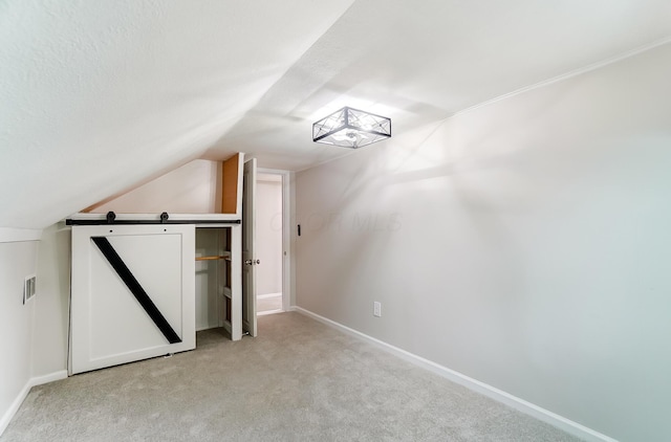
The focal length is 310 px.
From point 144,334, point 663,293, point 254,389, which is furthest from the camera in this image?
point 144,334

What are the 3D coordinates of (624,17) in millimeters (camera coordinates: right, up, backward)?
(1252, 884, -1328)

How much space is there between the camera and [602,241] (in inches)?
67.5

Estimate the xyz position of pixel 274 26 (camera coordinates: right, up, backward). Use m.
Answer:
(-0.18, 0.57, -0.91)

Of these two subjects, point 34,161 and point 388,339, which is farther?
point 388,339

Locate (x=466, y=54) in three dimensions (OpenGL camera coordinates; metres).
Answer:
(0.67, 0.86, -1.58)

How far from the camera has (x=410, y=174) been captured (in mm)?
2812

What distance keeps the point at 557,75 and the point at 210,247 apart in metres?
3.72

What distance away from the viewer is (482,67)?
5.65ft

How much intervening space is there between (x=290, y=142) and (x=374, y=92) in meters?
1.33

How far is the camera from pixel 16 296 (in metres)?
2.02

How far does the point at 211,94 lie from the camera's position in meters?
1.22

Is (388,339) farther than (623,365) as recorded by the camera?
Yes

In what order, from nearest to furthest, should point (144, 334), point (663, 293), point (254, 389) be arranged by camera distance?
point (663, 293) < point (254, 389) < point (144, 334)

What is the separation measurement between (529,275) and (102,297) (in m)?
3.35

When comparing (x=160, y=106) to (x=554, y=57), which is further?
(x=554, y=57)

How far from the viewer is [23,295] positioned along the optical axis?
2127 millimetres

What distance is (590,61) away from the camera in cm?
169

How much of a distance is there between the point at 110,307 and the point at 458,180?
3128mm

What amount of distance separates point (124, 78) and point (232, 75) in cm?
51

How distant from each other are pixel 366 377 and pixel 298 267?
2.23 m

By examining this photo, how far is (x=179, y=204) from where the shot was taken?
12.1 feet

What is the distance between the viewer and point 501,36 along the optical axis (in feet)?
4.68
